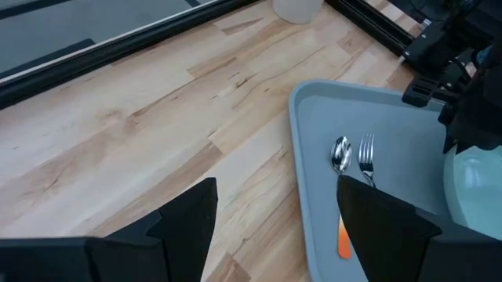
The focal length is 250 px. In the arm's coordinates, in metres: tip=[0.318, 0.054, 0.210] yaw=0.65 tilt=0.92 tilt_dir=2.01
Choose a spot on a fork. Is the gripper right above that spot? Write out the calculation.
Fork: pixel (367, 150)
Where the gripper would land: (212, 255)
Error right in the picture ≈ 0.241 m
Error up in the picture ≈ 0.167 m
Picture right, in the arm's axes = (cos(yaw), sin(yaw)) = (cos(0.65), sin(0.65)) = (0.796, 0.605)
Picture up, in the arm's axes = (-sin(yaw), cos(yaw)) = (-0.605, 0.796)
Move = error right * picture right + error up * picture up = 0.241 * (0.796, 0.605) + 0.167 * (-0.605, 0.796) = (0.091, 0.279) m
New position = tip + move = (0.318, 0.054) + (0.091, 0.279) = (0.409, 0.333) m
Length of the move = sqrt(0.091^2 + 0.279^2) = 0.293 m
Lined up (within 0.02 m)? 0.293 >= 0.02, so no
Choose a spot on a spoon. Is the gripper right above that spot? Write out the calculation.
Spoon: pixel (340, 153)
Where the gripper would land: (212, 255)
Error right in the picture ≈ 0.180 m
Error up in the picture ≈ 0.148 m
Picture right, in the arm's axes = (cos(yaw), sin(yaw)) = (cos(0.65), sin(0.65)) = (0.796, 0.605)
Picture up, in the arm's axes = (-sin(yaw), cos(yaw)) = (-0.605, 0.796)
Move = error right * picture right + error up * picture up = 0.180 * (0.796, 0.605) + 0.148 * (-0.605, 0.796) = (0.054, 0.227) m
New position = tip + move = (0.318, 0.054) + (0.054, 0.227) = (0.372, 0.281) m
Length of the move = sqrt(0.054^2 + 0.227^2) = 0.233 m
Lined up (within 0.02 m)? 0.233 >= 0.02, so no
